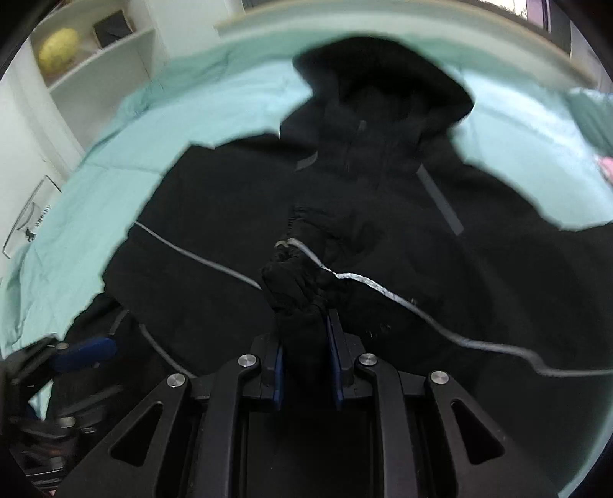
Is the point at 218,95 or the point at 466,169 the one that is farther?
the point at 218,95

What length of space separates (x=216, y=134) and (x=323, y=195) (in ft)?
0.968

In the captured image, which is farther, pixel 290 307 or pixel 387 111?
pixel 387 111

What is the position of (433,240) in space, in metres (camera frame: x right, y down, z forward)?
(0.108, -0.014, 0.173)

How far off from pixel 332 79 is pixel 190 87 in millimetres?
623

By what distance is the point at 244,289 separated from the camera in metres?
0.177

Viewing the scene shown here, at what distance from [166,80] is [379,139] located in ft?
3.103

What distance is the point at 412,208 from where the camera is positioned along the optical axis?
194 millimetres

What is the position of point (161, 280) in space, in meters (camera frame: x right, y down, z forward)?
(-0.139, 0.022, 0.202)

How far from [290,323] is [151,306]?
172 millimetres

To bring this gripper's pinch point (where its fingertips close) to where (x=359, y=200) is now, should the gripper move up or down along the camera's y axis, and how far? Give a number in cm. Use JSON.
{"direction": "up", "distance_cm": 8.9}

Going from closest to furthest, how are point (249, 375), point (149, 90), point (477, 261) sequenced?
point (249, 375) → point (477, 261) → point (149, 90)

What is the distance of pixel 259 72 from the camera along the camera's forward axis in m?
0.511

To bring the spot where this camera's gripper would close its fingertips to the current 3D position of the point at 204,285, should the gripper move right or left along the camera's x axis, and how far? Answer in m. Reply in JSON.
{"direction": "left", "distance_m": 0.085}

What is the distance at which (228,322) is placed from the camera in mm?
171

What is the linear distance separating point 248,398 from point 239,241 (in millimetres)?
154

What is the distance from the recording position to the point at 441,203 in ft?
0.640

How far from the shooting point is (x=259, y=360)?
0.079m

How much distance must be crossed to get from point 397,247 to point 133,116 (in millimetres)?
957

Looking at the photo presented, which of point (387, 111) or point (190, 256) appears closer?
point (190, 256)

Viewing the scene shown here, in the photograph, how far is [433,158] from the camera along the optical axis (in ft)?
0.738

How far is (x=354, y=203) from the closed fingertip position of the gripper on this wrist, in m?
0.120

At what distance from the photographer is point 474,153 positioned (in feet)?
0.796

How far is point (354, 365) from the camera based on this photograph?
0.247 feet

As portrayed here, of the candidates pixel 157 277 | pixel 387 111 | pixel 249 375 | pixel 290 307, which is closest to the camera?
pixel 249 375

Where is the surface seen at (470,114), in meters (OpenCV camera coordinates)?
(0.305, -0.259, 0.284)

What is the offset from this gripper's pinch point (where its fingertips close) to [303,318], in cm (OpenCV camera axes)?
(-0.1, -1.2, -3.7)
